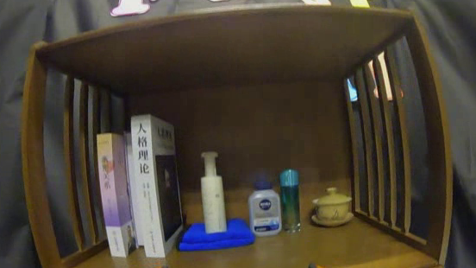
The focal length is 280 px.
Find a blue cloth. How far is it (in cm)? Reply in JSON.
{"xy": [198, 240], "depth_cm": 47.5}
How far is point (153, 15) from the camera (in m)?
1.020
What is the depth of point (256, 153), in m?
0.653
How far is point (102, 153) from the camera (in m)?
0.432
